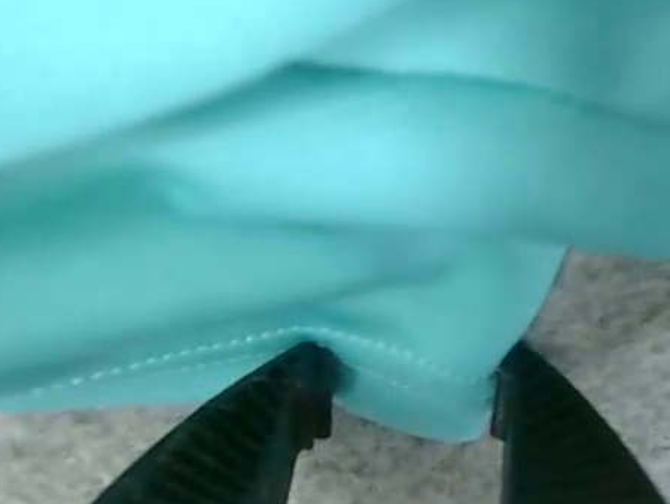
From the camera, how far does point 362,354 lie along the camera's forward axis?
0.439ft

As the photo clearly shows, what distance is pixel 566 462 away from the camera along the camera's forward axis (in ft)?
0.310

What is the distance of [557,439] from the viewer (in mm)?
100

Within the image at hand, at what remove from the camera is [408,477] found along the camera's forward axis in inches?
5.35

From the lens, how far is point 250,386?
11.5 cm

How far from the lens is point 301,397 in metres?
0.116

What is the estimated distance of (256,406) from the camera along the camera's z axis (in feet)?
0.362

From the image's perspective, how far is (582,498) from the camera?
0.288 ft

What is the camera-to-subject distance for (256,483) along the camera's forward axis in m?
0.094
